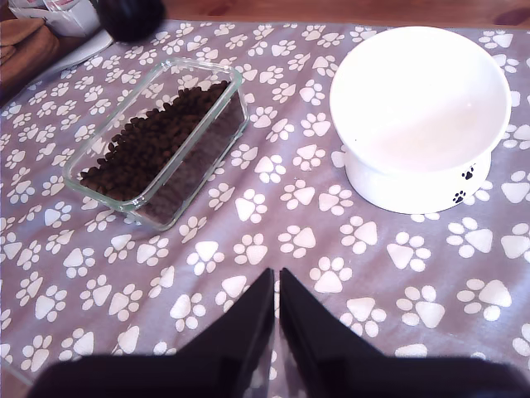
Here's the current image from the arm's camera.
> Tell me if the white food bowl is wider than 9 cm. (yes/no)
Yes
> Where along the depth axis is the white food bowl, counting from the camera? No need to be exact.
31 cm
